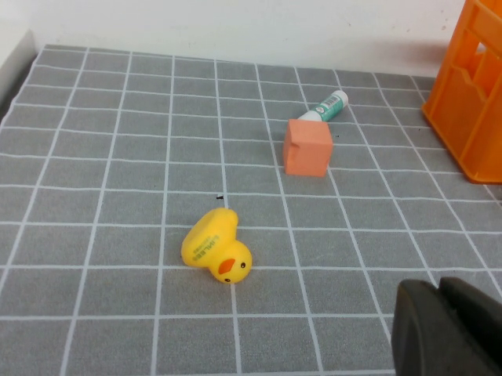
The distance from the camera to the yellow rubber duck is 317 millimetres.
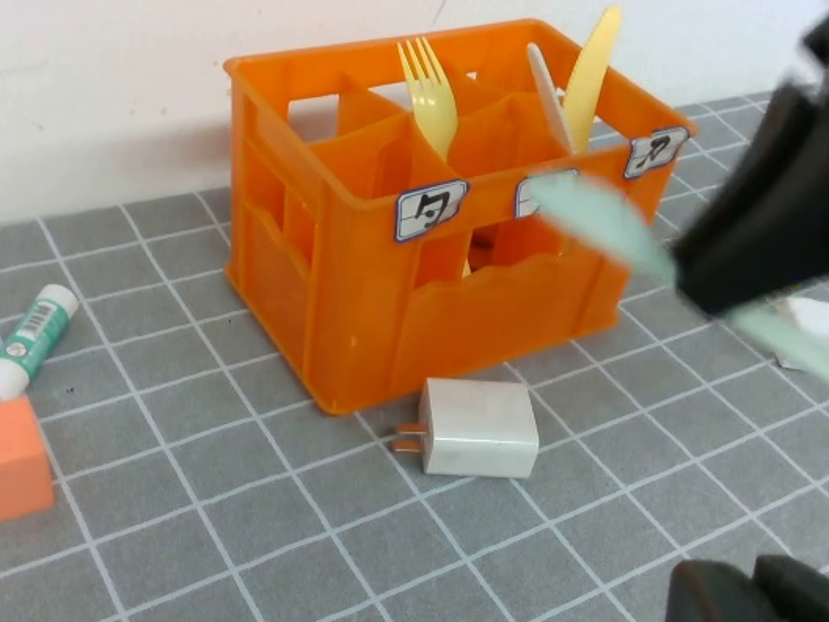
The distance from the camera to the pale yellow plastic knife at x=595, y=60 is 491 millimetres.
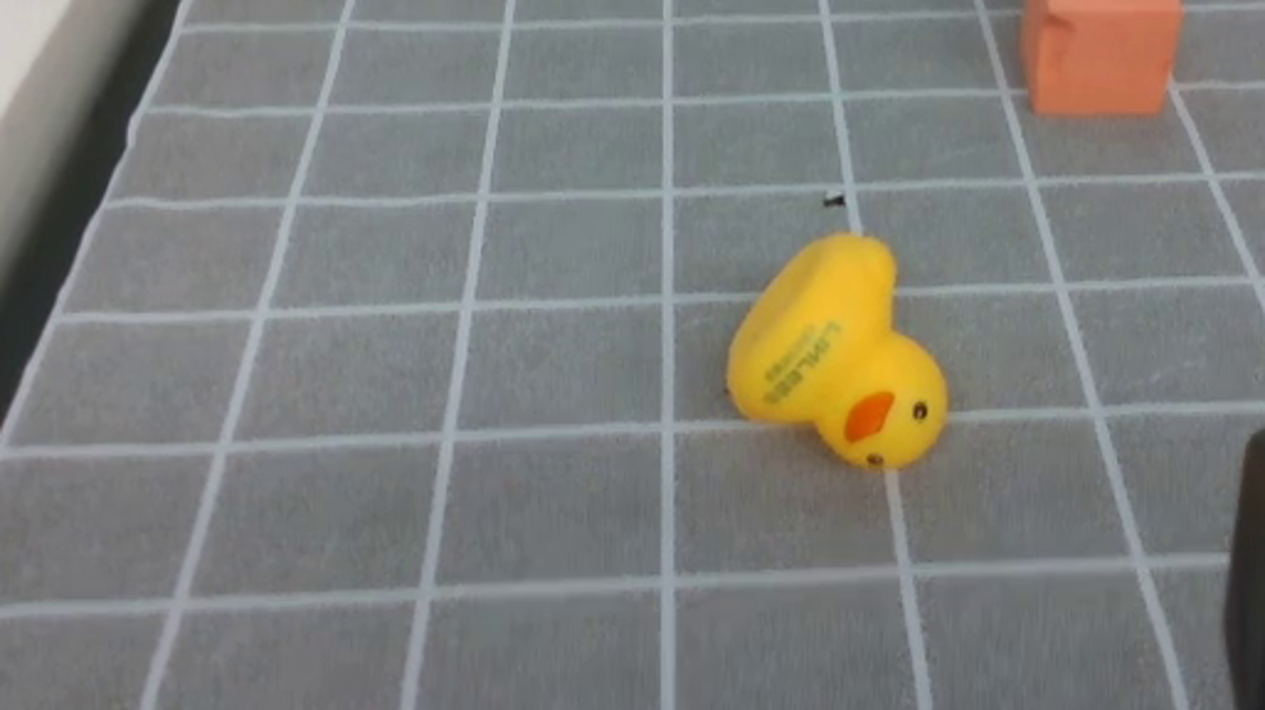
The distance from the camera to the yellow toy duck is 324 millimetres.
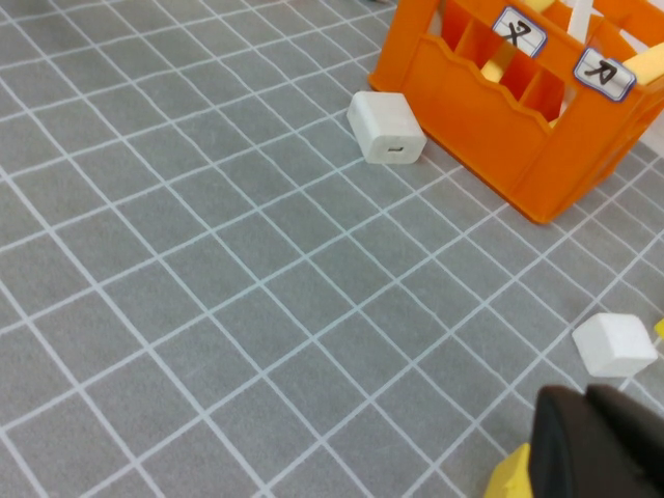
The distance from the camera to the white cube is 396 millimetres.
